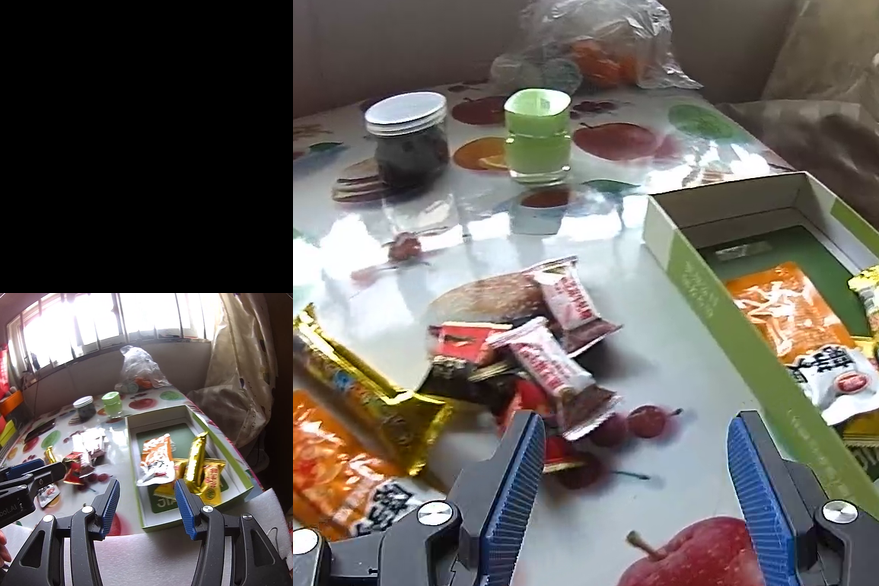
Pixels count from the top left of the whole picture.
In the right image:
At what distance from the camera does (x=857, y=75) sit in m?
0.612

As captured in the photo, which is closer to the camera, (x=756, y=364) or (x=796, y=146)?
(x=756, y=364)

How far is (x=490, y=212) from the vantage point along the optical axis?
0.341 metres

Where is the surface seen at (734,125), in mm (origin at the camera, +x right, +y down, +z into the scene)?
(162, -189, 480)

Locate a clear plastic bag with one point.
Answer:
(591, 22)

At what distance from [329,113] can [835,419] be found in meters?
0.601

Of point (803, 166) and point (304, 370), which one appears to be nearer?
point (304, 370)

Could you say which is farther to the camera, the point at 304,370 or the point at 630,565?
the point at 304,370

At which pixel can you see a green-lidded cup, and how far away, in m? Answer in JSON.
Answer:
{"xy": [537, 136], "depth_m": 0.343}

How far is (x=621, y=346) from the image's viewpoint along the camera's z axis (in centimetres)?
25.5

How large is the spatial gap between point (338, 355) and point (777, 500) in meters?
0.211

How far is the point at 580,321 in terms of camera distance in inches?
9.64

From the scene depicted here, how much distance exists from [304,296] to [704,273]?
0.837 ft

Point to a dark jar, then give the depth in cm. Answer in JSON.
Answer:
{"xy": [408, 144], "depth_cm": 34.9}

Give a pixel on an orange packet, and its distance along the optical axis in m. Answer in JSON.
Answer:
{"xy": [794, 319], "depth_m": 0.249}

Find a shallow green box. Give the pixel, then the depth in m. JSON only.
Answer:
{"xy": [695, 280], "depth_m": 0.261}

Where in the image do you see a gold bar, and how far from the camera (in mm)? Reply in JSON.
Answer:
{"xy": [362, 387], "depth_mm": 202}

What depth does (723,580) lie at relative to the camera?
165 mm

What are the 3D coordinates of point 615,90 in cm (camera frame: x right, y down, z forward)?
(3.1, -24.4, 52.9)

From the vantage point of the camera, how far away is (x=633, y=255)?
310 millimetres

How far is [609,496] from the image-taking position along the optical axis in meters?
0.194

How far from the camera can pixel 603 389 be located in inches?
8.56
